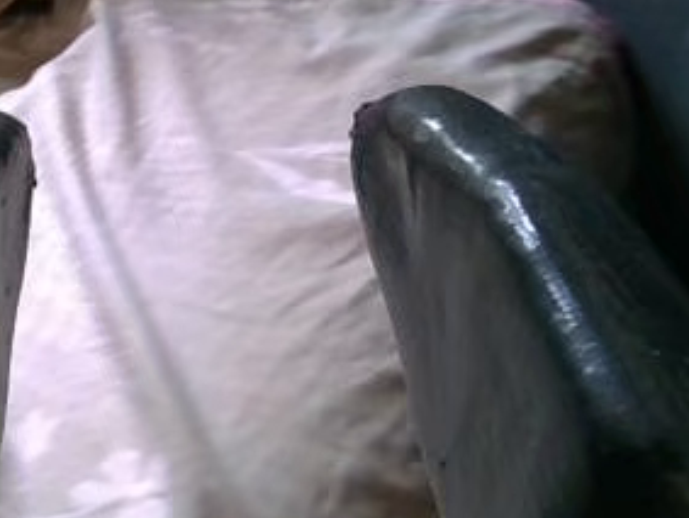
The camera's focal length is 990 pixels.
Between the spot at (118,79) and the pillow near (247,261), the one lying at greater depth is the spot at (118,79).
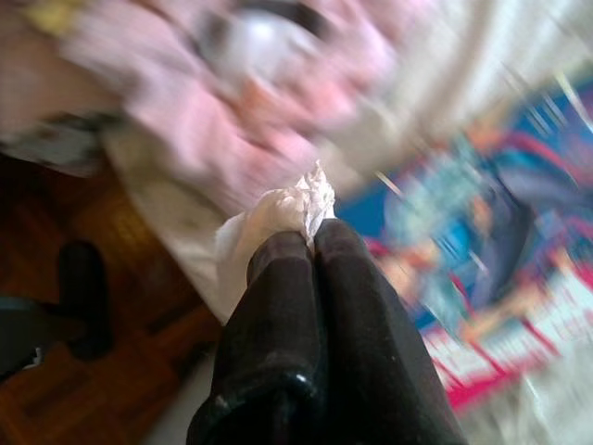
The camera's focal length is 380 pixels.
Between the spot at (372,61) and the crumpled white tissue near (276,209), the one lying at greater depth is the spot at (372,61).
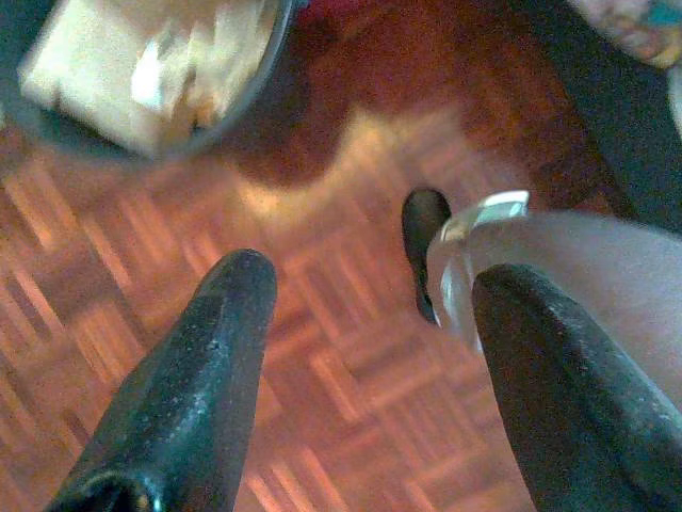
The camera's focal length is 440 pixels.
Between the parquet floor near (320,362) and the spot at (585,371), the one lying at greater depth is the parquet floor near (320,362).
